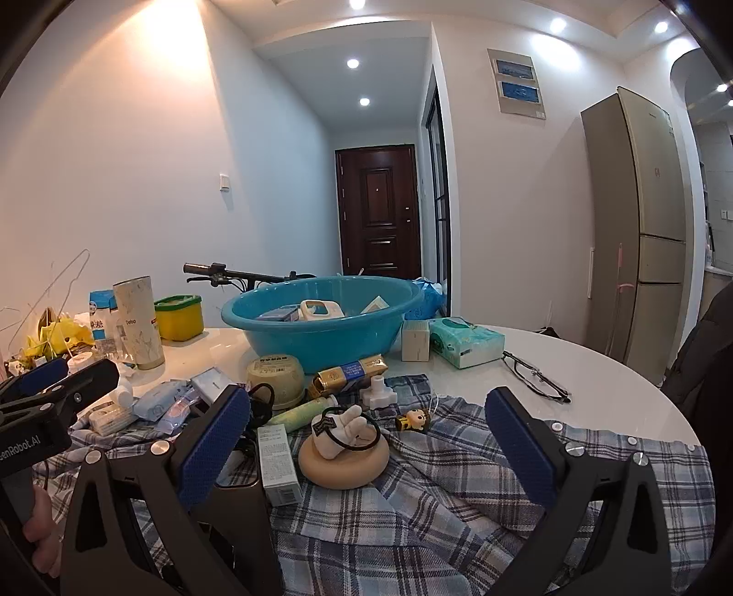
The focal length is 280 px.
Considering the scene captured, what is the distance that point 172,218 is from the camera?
94.1cm

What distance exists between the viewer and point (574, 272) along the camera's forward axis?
1.405 m

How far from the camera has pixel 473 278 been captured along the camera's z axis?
1521 mm

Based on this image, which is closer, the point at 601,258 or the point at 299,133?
the point at 601,258

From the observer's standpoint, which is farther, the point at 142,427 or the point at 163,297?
the point at 163,297

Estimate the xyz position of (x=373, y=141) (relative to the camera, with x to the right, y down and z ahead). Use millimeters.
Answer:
(119, -2441, 3664)

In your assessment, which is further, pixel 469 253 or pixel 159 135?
pixel 469 253

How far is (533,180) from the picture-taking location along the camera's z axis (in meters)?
1.303

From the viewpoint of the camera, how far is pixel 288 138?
209.8 centimetres

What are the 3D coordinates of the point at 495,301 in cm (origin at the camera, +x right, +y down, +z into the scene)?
(76.7, -2.7, 153.7)

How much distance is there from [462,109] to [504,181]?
1.587 ft

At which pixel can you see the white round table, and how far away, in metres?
(596,381), 0.288 metres

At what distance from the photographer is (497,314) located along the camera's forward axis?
155.7cm

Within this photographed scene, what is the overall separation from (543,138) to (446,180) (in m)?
1.061

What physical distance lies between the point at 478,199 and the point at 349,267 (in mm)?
2995

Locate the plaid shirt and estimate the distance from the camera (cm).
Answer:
[458,495], 17.3 cm

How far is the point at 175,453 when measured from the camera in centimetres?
6.2

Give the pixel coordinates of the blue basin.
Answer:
[321, 321]

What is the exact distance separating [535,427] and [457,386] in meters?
0.283

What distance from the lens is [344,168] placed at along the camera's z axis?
385.5cm
